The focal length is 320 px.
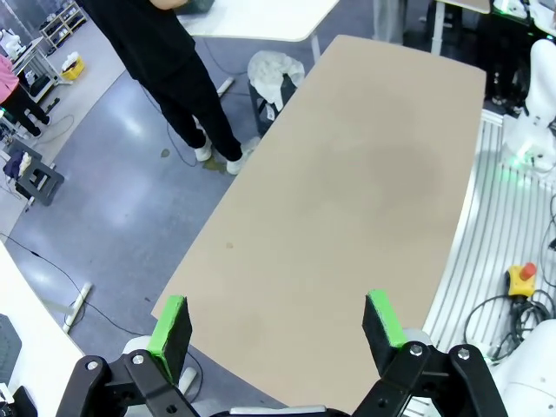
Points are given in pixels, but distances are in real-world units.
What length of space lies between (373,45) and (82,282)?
2303mm

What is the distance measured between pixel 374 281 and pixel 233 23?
1.36 meters

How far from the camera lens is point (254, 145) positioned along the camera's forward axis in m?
2.10

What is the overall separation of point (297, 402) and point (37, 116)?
4248 millimetres

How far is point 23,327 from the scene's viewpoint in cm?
84.3

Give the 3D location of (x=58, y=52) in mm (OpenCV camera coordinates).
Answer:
(-4247, -3164, 4496)

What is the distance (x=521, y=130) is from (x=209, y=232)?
3.402 feet

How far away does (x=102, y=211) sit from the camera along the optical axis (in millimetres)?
2213

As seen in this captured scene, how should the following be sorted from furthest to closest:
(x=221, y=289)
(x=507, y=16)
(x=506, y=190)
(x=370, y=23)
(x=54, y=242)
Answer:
1. (x=370, y=23)
2. (x=54, y=242)
3. (x=507, y=16)
4. (x=506, y=190)
5. (x=221, y=289)

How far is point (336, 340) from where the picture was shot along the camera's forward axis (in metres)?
0.64

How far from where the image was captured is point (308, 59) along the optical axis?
2417 mm

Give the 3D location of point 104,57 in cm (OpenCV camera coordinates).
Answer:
(-239.5, -219.0, 355.3)

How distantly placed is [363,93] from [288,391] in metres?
0.87

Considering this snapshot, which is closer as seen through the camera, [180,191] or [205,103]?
[205,103]

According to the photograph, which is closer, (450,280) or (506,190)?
(450,280)

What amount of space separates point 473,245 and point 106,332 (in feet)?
6.70

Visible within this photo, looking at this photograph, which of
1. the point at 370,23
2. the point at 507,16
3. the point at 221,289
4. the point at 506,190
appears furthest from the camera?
the point at 370,23

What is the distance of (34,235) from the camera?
2.35 metres

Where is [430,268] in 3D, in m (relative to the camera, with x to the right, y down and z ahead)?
(0.350, 0.123, 0.653)

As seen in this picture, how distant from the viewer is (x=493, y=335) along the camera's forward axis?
2.151ft

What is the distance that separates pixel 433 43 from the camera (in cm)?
161.4

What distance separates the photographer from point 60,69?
12.714 ft

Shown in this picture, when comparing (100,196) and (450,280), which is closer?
(450,280)
